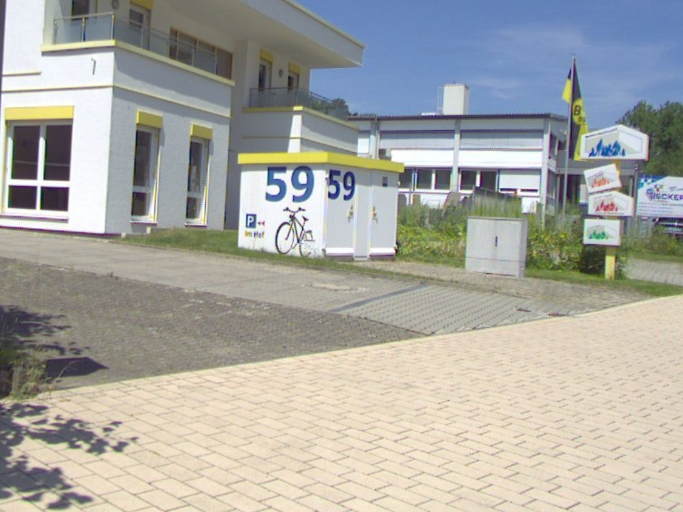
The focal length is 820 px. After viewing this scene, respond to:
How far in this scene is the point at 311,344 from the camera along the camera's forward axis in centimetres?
818

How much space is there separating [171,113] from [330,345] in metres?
13.3

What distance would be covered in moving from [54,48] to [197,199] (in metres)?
6.00

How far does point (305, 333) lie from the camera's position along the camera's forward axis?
8.81 m

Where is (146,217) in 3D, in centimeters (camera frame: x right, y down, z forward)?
(-472, -89, 1965)

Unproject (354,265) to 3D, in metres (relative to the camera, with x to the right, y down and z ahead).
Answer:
(0.19, 0.17, 15.62)

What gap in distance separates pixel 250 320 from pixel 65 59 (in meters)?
11.8

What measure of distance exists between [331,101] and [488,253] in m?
14.4

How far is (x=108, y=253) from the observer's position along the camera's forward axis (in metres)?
14.7

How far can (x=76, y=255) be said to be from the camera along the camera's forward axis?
13811mm

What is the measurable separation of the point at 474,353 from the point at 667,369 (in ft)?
5.69

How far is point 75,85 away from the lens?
716 inches

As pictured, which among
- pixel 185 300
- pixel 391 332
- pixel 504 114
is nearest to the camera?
pixel 391 332

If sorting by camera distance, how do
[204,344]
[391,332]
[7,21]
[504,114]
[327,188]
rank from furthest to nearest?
[504,114] → [327,188] → [391,332] → [204,344] → [7,21]

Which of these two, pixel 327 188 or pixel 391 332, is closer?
pixel 391 332

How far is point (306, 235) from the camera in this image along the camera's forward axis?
1679 centimetres

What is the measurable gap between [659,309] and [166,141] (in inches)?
449

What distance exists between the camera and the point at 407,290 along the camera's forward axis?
525 inches

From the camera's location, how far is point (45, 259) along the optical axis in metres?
12.7

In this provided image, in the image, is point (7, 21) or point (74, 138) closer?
point (7, 21)

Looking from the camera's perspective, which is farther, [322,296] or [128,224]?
[128,224]

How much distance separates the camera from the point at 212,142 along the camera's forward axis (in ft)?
72.8

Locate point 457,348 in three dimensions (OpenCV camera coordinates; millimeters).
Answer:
(1100, 881, 8699)
